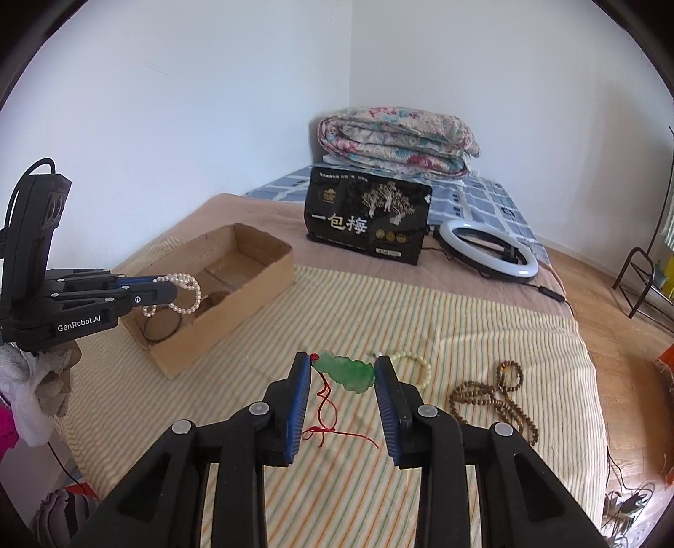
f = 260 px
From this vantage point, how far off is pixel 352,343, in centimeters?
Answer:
32.3 cm.
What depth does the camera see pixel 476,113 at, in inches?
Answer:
43.0 in.
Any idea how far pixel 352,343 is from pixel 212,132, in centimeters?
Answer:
72.2 cm.
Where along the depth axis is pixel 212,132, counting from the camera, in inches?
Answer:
23.4 in.
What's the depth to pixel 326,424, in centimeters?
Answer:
23.9 cm.
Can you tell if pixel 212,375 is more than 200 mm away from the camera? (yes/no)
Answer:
Yes.
